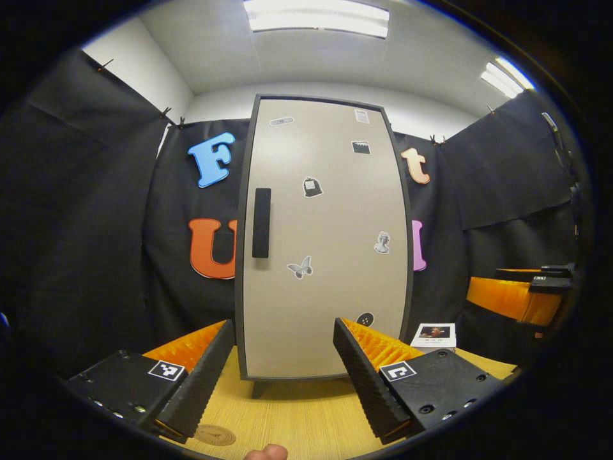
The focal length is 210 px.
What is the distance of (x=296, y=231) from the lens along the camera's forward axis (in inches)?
16.02

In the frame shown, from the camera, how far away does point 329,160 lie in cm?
44.6

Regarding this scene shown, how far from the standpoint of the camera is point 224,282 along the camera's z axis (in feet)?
2.522

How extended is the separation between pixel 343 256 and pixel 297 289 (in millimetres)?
120

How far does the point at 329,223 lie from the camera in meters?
0.418

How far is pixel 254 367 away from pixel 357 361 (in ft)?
1.278

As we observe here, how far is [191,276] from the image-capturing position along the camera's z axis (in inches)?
29.83

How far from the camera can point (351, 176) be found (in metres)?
0.445

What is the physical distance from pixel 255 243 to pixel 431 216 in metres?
1.005

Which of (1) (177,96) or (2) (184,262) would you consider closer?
(2) (184,262)

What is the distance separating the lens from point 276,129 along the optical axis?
447 millimetres

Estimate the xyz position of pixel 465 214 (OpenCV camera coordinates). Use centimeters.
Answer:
(94.3, -10.4, 93.5)

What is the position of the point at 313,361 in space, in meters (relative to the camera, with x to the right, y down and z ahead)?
(0.023, 0.327, 0.362)

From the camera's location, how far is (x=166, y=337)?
68.2 centimetres

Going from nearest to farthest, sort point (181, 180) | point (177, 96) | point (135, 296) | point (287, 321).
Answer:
point (287, 321), point (135, 296), point (181, 180), point (177, 96)

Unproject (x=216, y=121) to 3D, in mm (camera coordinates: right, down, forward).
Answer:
(-532, -750, 990)

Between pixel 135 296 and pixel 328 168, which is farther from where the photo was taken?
pixel 135 296

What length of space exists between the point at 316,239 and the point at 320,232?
19mm

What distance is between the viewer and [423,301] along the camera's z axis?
0.893m

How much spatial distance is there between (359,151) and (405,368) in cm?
50.2

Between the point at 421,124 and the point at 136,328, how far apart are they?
2529 mm

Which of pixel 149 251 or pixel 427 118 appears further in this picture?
pixel 427 118

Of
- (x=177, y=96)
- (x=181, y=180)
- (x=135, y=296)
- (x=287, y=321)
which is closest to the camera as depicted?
(x=287, y=321)
